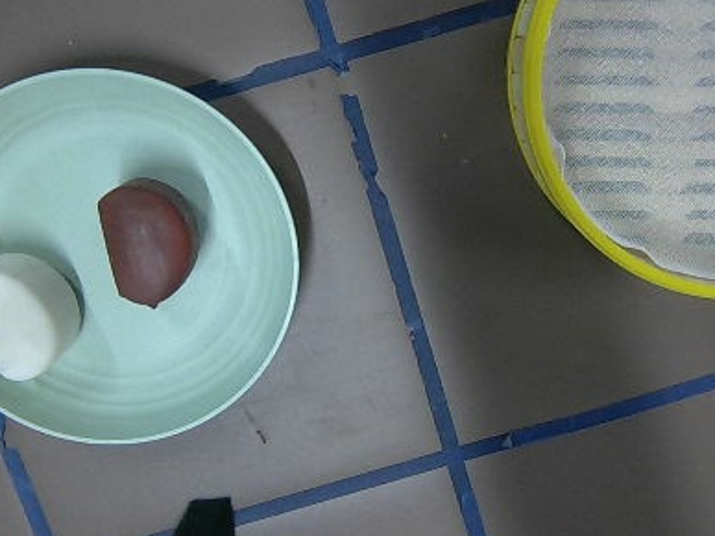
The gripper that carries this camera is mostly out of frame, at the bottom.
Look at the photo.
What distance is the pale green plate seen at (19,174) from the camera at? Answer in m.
0.45 m
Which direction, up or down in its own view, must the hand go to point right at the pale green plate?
up
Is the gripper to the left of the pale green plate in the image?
nope
